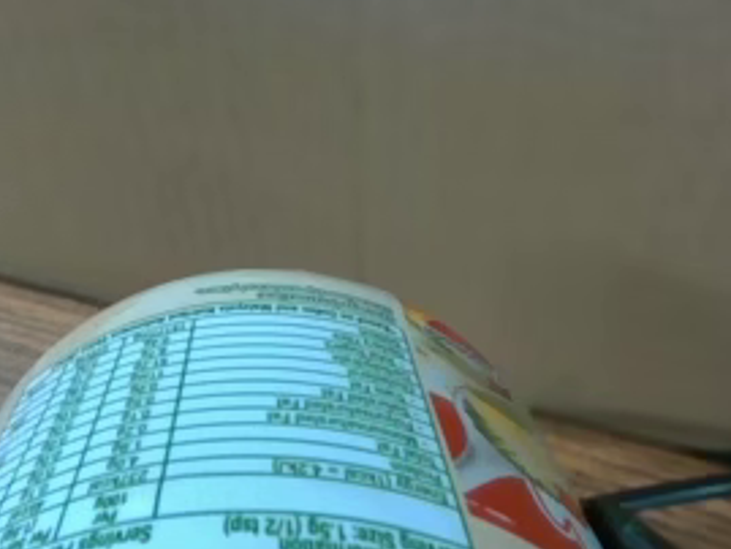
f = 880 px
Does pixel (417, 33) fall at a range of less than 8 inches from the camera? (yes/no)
yes
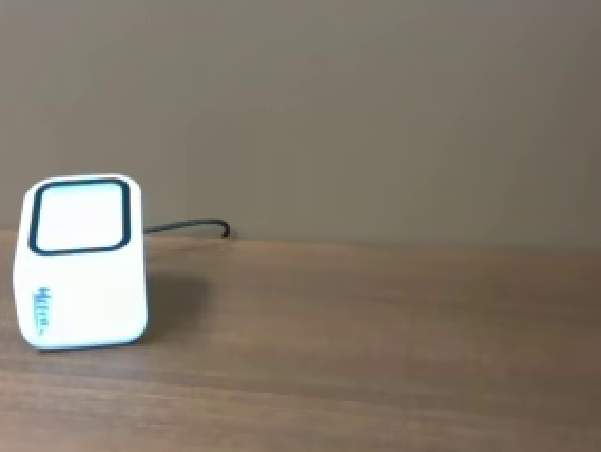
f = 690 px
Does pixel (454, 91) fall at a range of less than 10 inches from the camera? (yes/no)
no
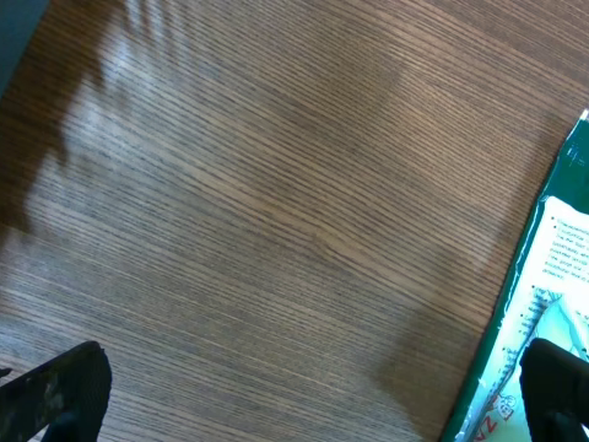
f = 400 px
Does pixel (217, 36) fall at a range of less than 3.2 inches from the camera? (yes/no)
no
